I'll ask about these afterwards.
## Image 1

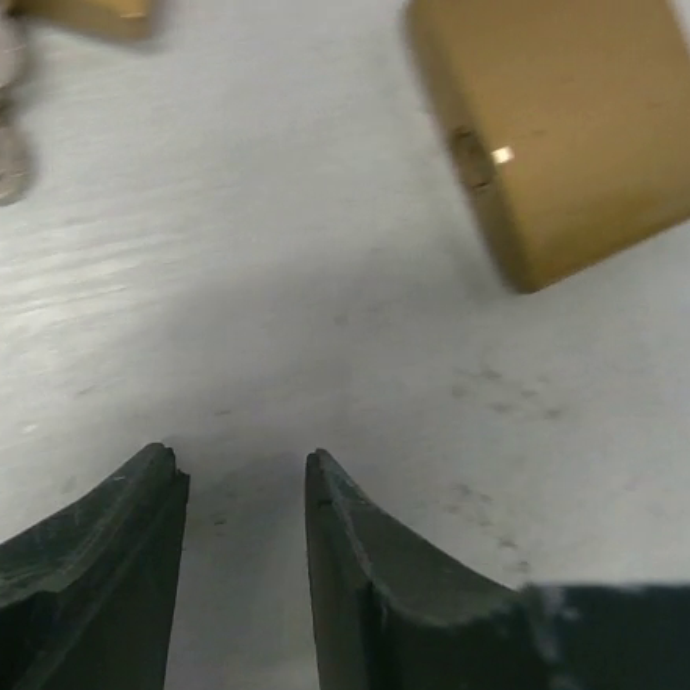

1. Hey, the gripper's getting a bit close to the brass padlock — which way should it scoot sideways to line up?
right
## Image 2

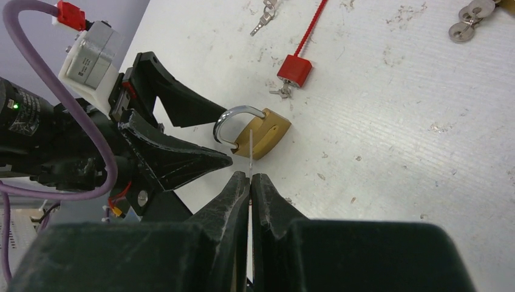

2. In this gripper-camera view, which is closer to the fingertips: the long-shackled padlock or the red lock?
long-shackled padlock
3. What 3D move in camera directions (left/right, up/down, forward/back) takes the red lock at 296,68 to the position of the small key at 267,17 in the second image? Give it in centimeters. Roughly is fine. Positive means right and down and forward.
(-3, -9, 7)
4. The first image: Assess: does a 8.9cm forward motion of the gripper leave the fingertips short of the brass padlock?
No.
